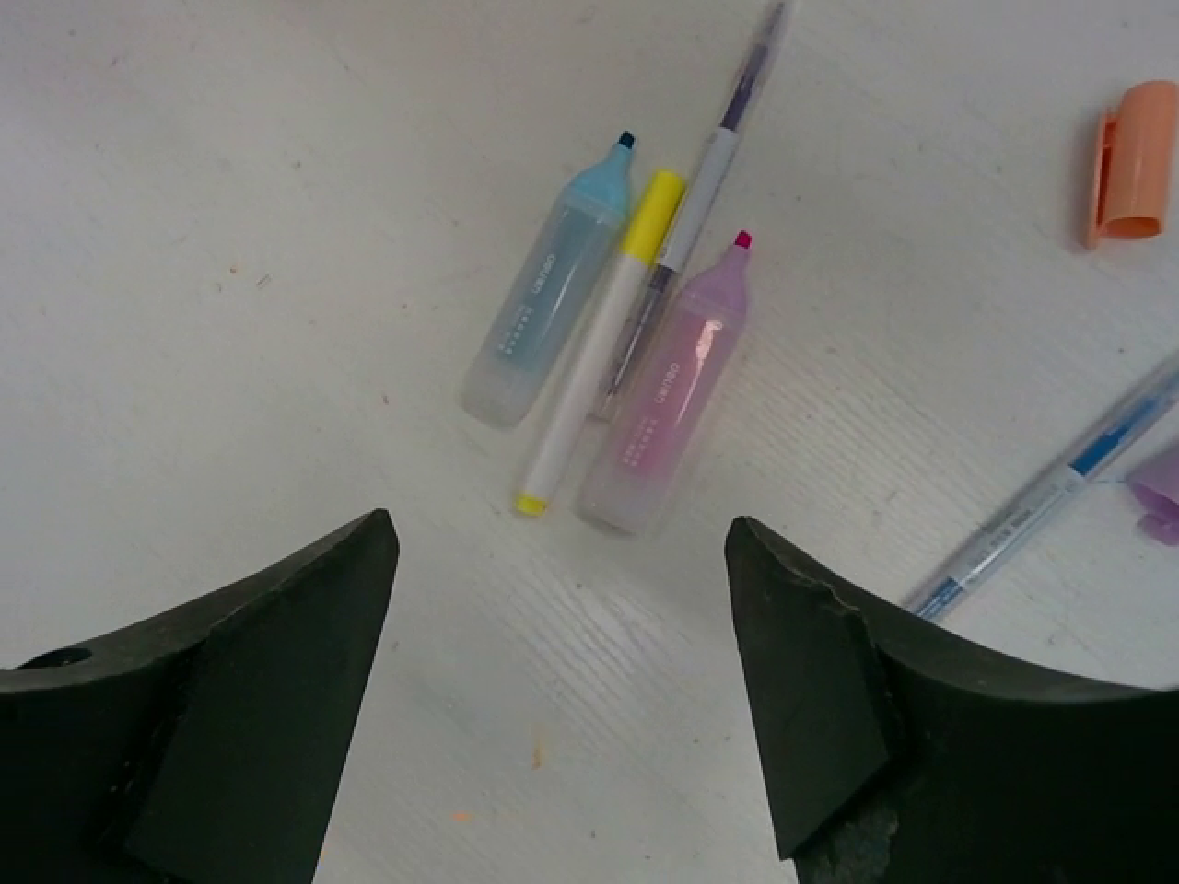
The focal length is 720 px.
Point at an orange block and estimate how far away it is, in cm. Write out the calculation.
Location: (1128, 164)
Edge pixels: (1124, 238), (1142, 83)
Size in pixels = sqrt((1142 - 1124)**2 + (238 - 83)**2) = 156 px
Real size ~ 4.3 cm
Distance from the camera = focal length * real size / size in pixels = 720 * 4.3 / 156 = 19.8 cm
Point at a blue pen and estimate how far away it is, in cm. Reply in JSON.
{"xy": [1050, 500], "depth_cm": 21.5}
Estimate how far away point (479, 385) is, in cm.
24.9
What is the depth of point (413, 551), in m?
0.260
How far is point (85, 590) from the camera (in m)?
0.285
